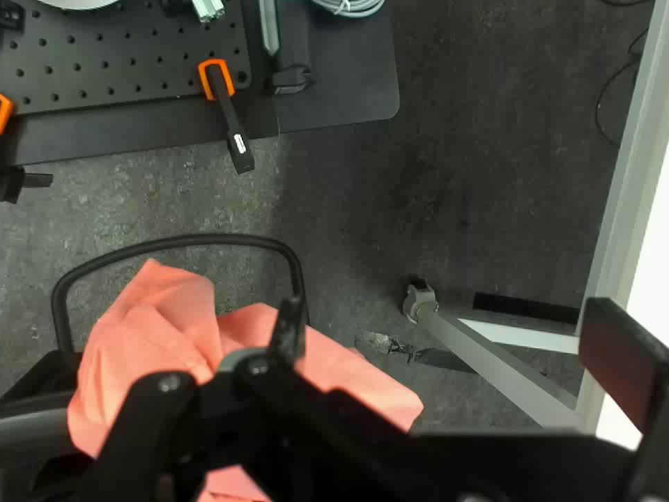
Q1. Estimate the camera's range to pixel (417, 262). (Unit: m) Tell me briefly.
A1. Around 1.37 m.

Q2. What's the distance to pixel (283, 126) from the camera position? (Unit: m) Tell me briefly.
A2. That's 0.55 m.

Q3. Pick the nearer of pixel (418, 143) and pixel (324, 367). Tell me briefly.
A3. I'd say pixel (324, 367).

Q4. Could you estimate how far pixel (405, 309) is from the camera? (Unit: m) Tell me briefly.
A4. Roughly 1.33 m.

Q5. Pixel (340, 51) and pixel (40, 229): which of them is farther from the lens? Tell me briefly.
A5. That would be pixel (40, 229).

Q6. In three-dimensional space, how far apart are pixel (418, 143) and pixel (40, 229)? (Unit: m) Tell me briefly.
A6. Around 0.94 m.

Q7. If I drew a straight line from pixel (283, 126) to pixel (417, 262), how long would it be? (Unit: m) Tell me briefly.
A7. Around 0.89 m.

